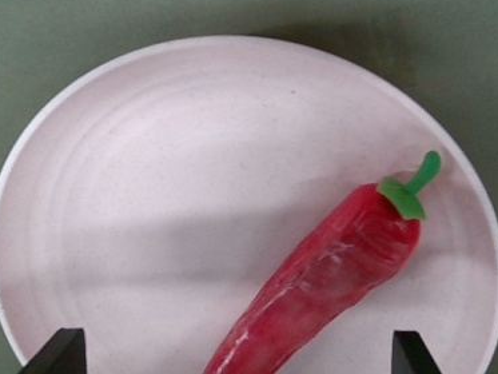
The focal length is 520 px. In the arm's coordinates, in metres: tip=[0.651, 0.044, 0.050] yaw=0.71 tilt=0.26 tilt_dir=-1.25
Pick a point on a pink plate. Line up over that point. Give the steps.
Pink plate: at (151, 167)
Where the gripper would land: (261, 255)
Error right in the picture ≈ -0.043 m
Error up in the picture ≈ 0.039 m
Picture right, in the arm's axes = (cos(yaw), sin(yaw)) = (cos(0.71), sin(0.71)) = (0.758, 0.652)
Picture up, in the arm's axes = (-sin(yaw), cos(yaw)) = (-0.652, 0.758)
Move = error right * picture right + error up * picture up = -0.043 * (0.758, 0.652) + 0.039 * (-0.652, 0.758) = (-0.058, 0.002) m
Target = tip + move = (0.651, 0.044) + (-0.058, 0.002) = (0.593, 0.046) m
Distance to move = sqrt((-0.058)^2 + 0.002^2) = 0.058 m
Already lined up (within 0.02 m)? 0.058 >= 0.02, so no
